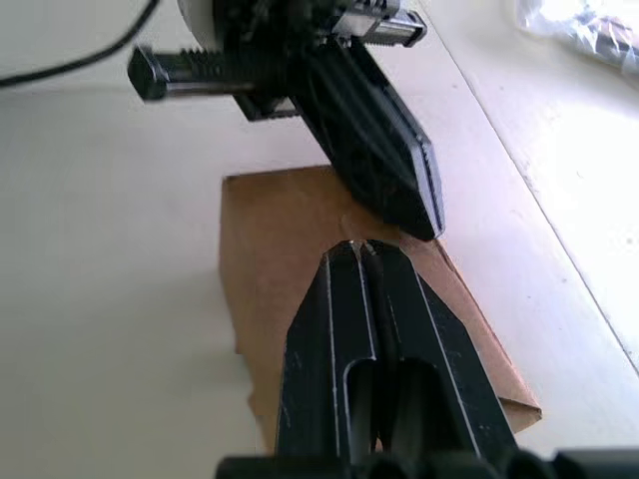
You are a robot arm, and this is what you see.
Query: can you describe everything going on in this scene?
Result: a brown cardboard box sits on a pale surface, with black gripper fingers reaching in over it from the bottom of the view. another black robotic gripper comes down from the top and is right by the box, with a dark cable off to the left. something in clear, shiny plastic is in the top right corner.
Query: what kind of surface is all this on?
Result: it's a smooth, whitish surface with a thin dark seam running across it.
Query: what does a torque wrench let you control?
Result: how tightly a bolt is turned
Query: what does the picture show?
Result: two black robot grippers close together at a brown cardboard package on a light surface.
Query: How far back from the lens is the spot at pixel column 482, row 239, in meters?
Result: About 0.222m
